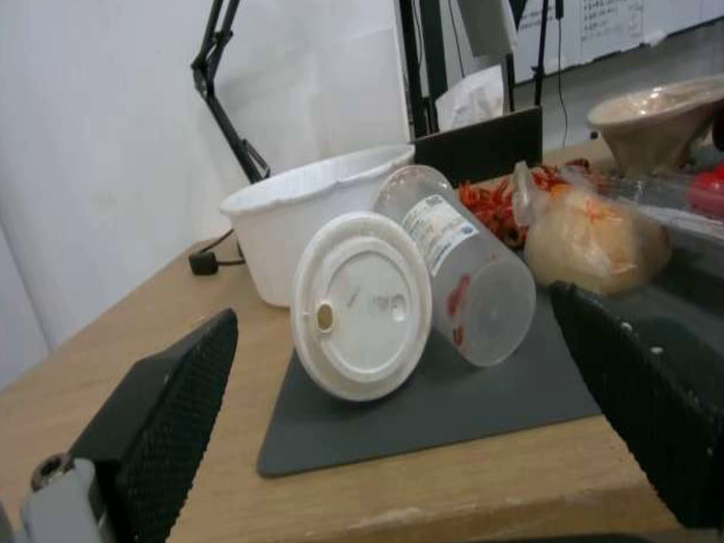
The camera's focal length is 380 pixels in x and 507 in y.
Taking depth into account, what's the distance between pixel [224, 270] and pixel [166, 15]? 43.0 centimeters
Camera-to-pixel [694, 394] range? 6.9 centimeters
Nearer to camera: pixel [558, 394], or pixel [468, 512]? pixel [468, 512]
